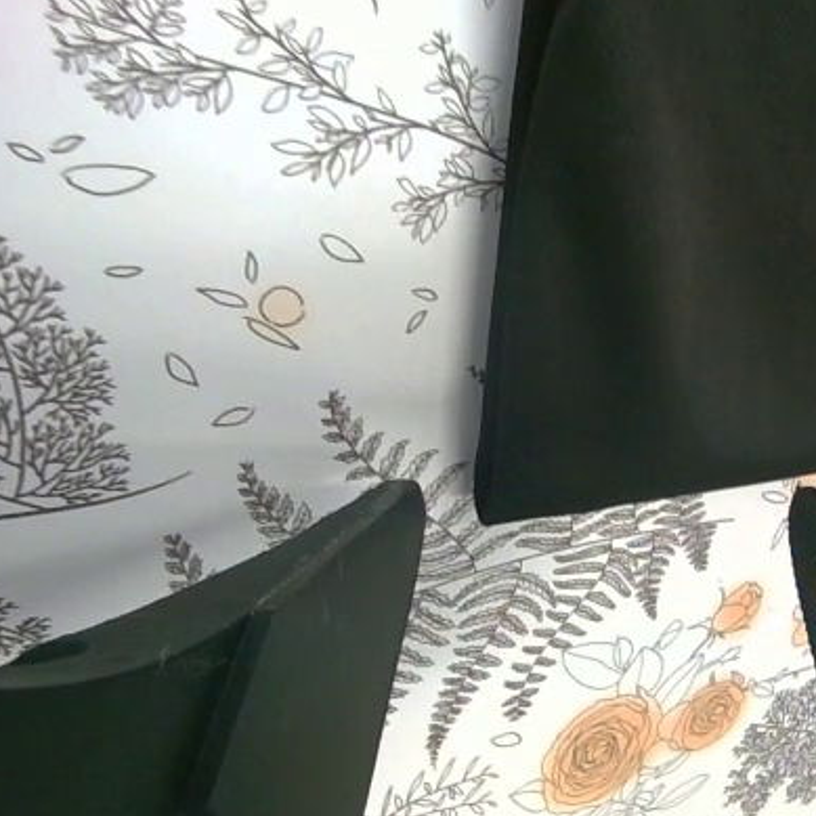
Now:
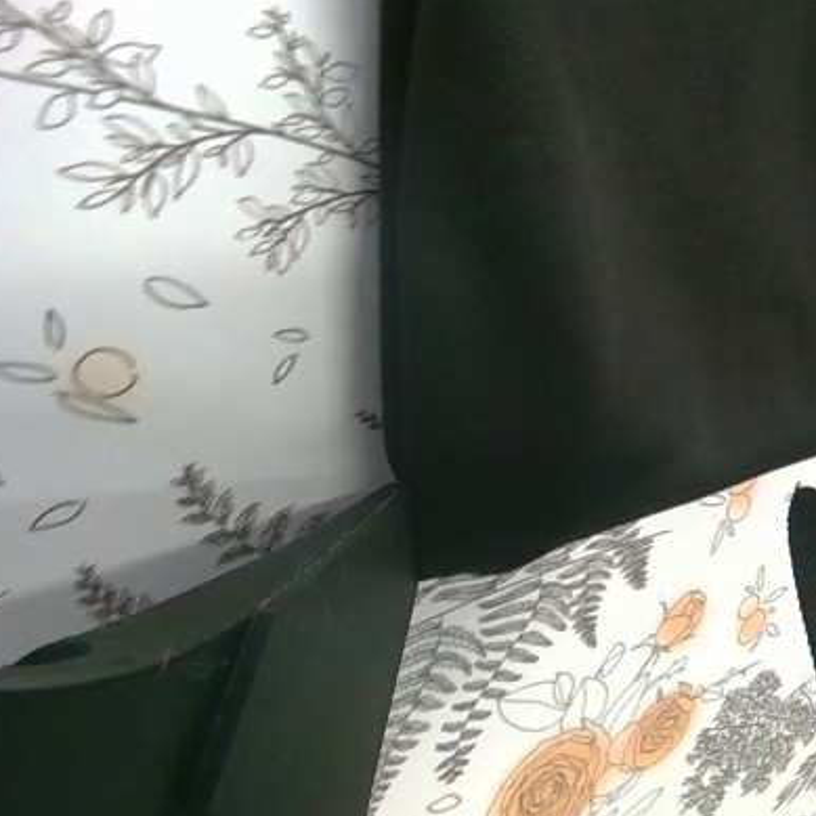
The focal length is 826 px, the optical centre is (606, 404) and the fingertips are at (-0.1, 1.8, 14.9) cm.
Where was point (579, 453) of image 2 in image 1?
[651, 421]
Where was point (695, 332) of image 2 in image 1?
[763, 331]
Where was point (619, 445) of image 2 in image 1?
[682, 424]
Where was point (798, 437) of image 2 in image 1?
out of view
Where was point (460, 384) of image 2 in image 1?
[555, 349]
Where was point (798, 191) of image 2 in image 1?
out of view
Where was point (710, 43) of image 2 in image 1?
[794, 76]
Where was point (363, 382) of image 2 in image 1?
[476, 341]
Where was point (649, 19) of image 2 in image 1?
[741, 53]
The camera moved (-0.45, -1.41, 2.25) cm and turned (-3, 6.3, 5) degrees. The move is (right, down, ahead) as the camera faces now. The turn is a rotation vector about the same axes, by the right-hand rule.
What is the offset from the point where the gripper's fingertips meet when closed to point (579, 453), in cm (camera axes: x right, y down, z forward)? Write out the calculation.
Same point in image 1: (651, 421)
Lens distortion: small
With the camera's turn undone = (651, 421) rotated by (3, -6.3, -5) degrees = (560, 378)
Parallax in y = 378 - 453 = -75 px
Pixels from centre = 378 - 404 = -26 px
Depth = (focal length * move down - pixels from centre * move ahead) / parallax = (826 * (-1.41) - (-26) * 2.25) / (-75) = (-1164.66 - (-58.5)) / (-75) = -1106.16 / (-75) = 14.7 cm
Right of the camera = (x - centre x) * depth / focal length = (579 - 606) * 14.7 / 826 = -0.5 cm
Down from the camera = (y - centre y) * depth / focal length = (453 - 404) * 14.7 / 826 = 0.9 cm
Offset = (right, down, depth) - fingertips = (-0.5, 0.9, 14.7) - (-0.1, 1.8, 14.9) = (-0.4, -0.9, -0.2) cm
Between the fingers? maybe
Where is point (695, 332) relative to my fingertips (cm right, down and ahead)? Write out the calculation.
Same point in image 1: (763, 331)
Lens distortion: small
With the camera's turn undone = (763, 331) rotated by (3, -6.3, -5) degrees = (663, 279)
Parallax in y = 279 - 332 = -53 px
Pixels from centre = 279 - 404 = -125 px
Depth = (focal length * move down - pixels from centre * move ahead) / parallax = (826 * (-1.41) - (-125) * 2.25) / (-53) = (-1164.66 - (-281.25)) / (-53) = -883.41 / (-53) = 16.7 cm
Right of the camera = (x - centre x) * depth / focal length = (695 - 606) * 16.7 / 826 = 1.8 cm
Down from the camera = (y - centre y) * depth / focal length = (332 - 404) * 16.7 / 826 = -1.5 cm
Offset = (right, down, depth) - fingertips = (1.8, -1.5, 16.7) - (-0.1, 1.8, 14.9) = (1.9, -3.3, 1.8) cm
Between the fingers? no
